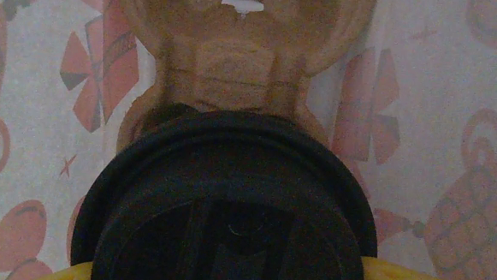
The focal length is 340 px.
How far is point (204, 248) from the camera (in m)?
0.08
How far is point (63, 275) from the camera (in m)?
0.08
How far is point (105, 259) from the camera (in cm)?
7.6
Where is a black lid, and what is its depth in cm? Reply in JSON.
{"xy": [227, 228], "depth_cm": 7.5}
